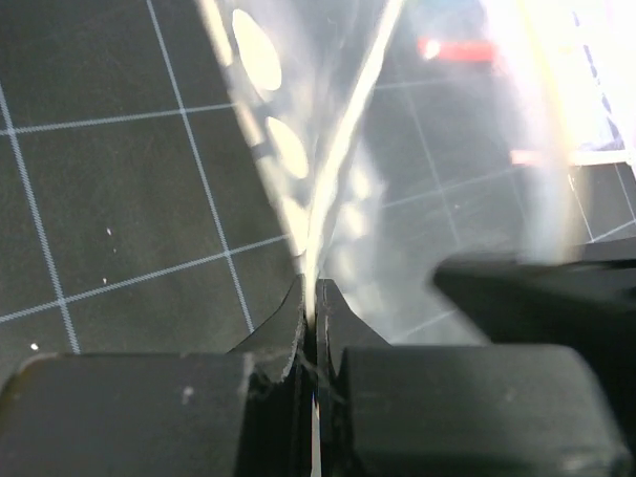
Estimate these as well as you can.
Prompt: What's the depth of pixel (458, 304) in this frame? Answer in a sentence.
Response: The depth is 160 millimeters.

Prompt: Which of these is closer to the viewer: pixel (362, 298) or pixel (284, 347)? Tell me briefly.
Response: Looks like pixel (284, 347).

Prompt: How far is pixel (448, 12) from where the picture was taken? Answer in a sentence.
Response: Its depth is about 426 millimeters.

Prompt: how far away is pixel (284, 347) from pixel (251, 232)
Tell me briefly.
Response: Roughly 226 millimeters.

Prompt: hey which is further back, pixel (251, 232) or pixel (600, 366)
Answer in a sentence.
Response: It's pixel (251, 232).

